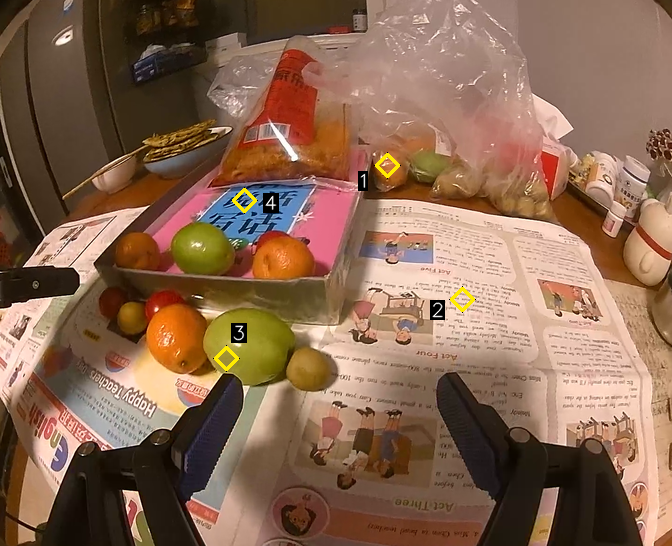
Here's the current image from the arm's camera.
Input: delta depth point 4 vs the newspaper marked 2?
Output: by 11.4 cm
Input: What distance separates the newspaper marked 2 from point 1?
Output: About 18.2 cm apart.
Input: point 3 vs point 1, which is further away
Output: I'd go with point 1.
